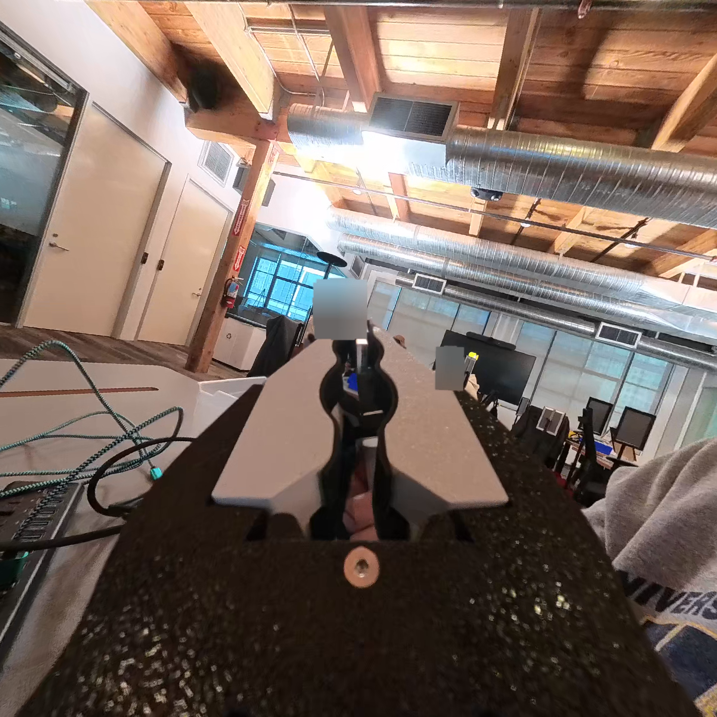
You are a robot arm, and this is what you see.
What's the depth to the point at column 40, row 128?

2.77 meters or so.

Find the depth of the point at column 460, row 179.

Depth: 2.59 meters.

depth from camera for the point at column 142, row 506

It's 0.06 meters away.

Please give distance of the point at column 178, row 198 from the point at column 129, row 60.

Estimated: 1.34 meters.

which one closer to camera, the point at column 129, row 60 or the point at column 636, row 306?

The point at column 129, row 60 is nearer.

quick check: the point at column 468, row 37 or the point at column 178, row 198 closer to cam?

The point at column 468, row 37, it seems.

